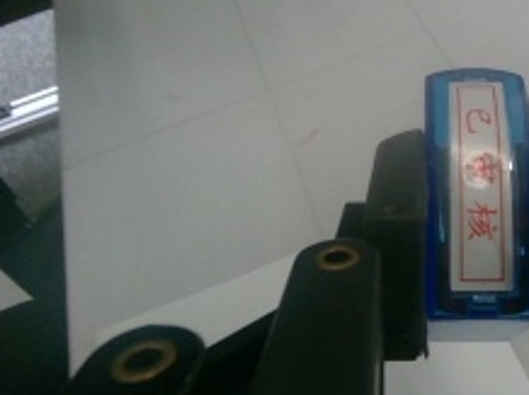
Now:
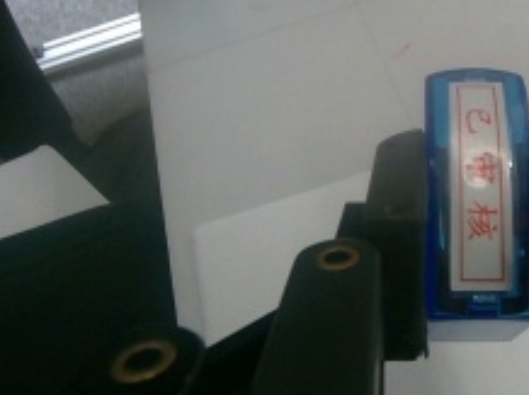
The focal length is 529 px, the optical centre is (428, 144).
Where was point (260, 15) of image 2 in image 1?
[176, 105]
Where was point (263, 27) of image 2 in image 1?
[178, 118]
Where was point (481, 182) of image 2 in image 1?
moved
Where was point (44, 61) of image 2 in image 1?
[11, 118]
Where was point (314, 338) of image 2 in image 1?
on the gripper
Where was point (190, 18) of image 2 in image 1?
[108, 110]
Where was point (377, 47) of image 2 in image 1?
[286, 134]
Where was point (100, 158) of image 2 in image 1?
[34, 243]
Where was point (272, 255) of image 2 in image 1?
hidden
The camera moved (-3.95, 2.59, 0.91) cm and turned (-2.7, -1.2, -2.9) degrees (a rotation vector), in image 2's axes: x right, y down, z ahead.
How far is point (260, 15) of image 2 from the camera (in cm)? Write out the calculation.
Same point in image 1: (176, 105)
Lens distortion: small
With the camera's turn undone = (176, 105) rotated by (2.7, 1.2, 2.9) degrees = (191, 68)
Parallax in x = 191 − 260 = -69 px
Pixels from centre = 191 − 428 = -237 px
Depth = (focal length × move right − pixels from centre × move ahead) / parallax = (529 × (-3.95) − (-237) × 0.91) / (-69) = (-2089.55 − (-215.67)) / (-69) = -1873.88 / (-69) = 27.2 cm
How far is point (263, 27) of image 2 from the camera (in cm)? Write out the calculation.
Same point in image 1: (178, 118)
Lens distortion: small
With the camera's turn undone = (178, 118) rotated by (2.7, 1.2, 2.9) degrees = (193, 81)
Parallax in x = 193 − 263 = -70 px
Pixels from centre = 193 − 428 = -235 px
Depth = (focal length × move right − pixels from centre × move ahead) / parallax = (529 × (-3.95) − (-235) × 0.91) / (-70) = (-2089.55 − (-213.85)) / (-70) = -1875.7 / (-70) = 26.8 cm
